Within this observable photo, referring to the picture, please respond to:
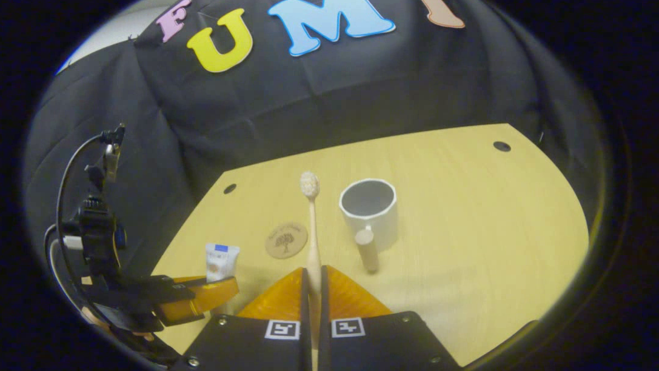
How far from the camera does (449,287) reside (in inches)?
7.78

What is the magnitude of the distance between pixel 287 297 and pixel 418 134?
64.6cm

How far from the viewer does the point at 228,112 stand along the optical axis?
0.690 m

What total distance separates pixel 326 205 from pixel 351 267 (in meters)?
0.175

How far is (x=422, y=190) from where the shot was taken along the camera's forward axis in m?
0.375

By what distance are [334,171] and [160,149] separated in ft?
2.775

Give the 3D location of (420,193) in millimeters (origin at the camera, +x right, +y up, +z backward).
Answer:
(187, -18, -370)

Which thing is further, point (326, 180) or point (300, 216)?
point (326, 180)

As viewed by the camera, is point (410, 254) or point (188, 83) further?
point (188, 83)

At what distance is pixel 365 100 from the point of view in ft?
1.850

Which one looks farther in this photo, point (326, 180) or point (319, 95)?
point (319, 95)

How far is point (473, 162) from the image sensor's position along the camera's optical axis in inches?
15.06

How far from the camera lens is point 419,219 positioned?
318mm

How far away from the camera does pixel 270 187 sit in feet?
1.813

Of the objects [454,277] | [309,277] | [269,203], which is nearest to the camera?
[309,277]

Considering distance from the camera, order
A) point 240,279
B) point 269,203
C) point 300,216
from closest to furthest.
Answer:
point 240,279, point 300,216, point 269,203

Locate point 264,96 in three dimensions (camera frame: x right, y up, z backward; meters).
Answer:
(-0.232, 0.375, -0.623)

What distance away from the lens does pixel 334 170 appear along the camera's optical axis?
53.8 cm

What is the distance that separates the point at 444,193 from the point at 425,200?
0.156 feet

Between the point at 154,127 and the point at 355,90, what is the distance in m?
0.948

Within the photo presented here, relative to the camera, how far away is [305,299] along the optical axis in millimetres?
95

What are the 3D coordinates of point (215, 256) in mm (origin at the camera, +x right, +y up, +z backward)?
(-140, -100, -198)

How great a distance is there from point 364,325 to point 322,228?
307mm
